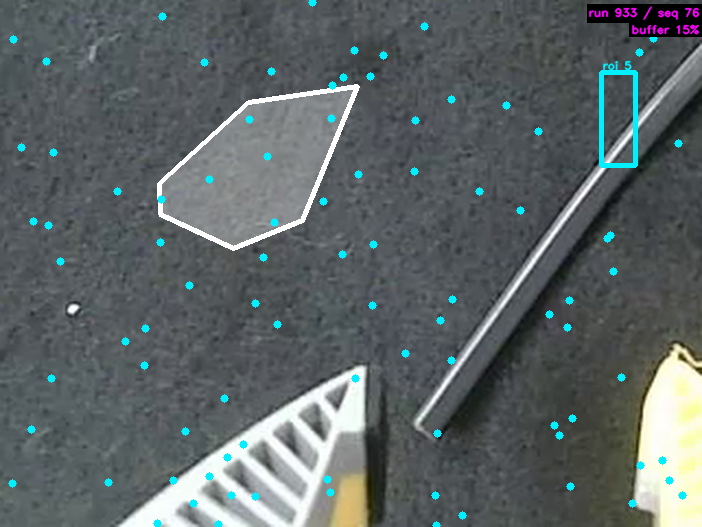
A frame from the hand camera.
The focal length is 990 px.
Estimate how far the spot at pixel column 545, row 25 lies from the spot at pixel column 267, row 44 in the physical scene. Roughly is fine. My estimate is 53 mm.
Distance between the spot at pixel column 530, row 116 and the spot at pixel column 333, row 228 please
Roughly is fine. Straight line: 39 mm.
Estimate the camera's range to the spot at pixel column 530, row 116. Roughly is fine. Maybe 164 mm.
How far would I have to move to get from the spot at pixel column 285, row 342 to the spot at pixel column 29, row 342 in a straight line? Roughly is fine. Roughly 51 mm in a straight line.
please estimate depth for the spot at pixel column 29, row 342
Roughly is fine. The camera is 189 mm from the spot at pixel column 29, row 342.
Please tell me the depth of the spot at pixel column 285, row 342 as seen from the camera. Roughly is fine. About 170 mm from the camera.
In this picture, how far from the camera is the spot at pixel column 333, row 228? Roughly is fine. The spot at pixel column 333, row 228 sits about 173 mm away.
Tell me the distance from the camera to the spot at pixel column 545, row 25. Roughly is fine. The camera is 167 mm from the spot at pixel column 545, row 25.
